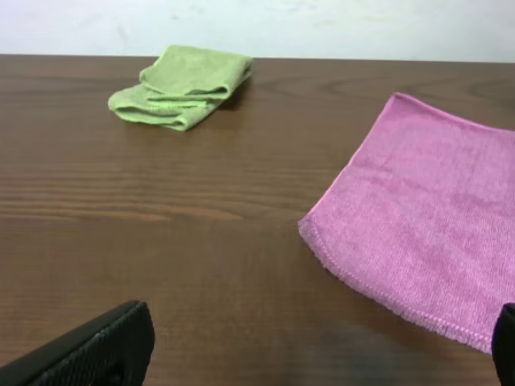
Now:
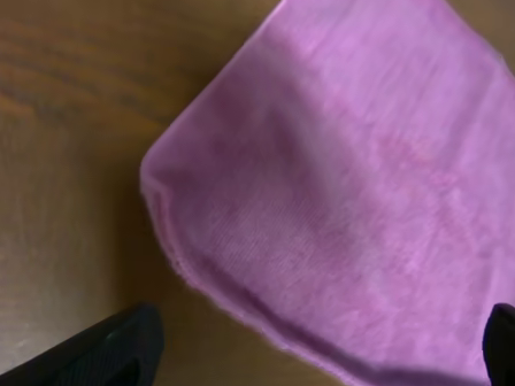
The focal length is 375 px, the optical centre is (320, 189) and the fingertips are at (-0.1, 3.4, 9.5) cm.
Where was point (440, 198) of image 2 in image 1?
out of view
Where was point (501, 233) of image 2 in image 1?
out of view
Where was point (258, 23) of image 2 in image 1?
[348, 160]
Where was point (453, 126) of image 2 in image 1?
[509, 180]
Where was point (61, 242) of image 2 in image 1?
[260, 273]
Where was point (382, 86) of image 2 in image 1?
[440, 170]
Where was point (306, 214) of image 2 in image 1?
[408, 243]
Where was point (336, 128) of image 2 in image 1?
[414, 195]
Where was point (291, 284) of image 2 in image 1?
[411, 286]
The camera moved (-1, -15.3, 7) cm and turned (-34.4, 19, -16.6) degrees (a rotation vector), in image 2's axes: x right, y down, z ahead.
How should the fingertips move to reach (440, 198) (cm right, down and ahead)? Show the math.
Same point in image 1: out of view, so can't triangulate
Estimated depth ≈ 28.0 cm
Right of the camera = (x - centre x) * depth / focal length = (440 - 320) * 28.0 / 375 = 9.0 cm
Down from the camera = (y - centre y) * depth / focal length = (198 - 189) * 28.0 / 375 = 0.7 cm
Offset = (right, down, depth) - fingertips = (9.0, 0.7, 28.0) - (-0.1, 3.4, 9.5) = (9.1, -2.7, 18.5) cm
If I closed now, would that point be between the fingertips? no
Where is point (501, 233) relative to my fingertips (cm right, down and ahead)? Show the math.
Same point in image 1: out of view, so can't triangulate
Estimated depth ≈ 30.6 cm
Right of the camera = (x - centre x) * depth / focal length = (501 - 320) * 30.6 / 375 = 14.8 cm
Down from the camera = (y - centre y) * depth / focal length = (233 - 189) * 30.6 / 375 = 3.6 cm
Offset = (right, down, depth) - fingertips = (14.8, 3.6, 30.6) - (-0.1, 3.4, 9.5) = (14.9, 0.2, 21.1) cm
If I closed now, would that point be between the fingertips? no
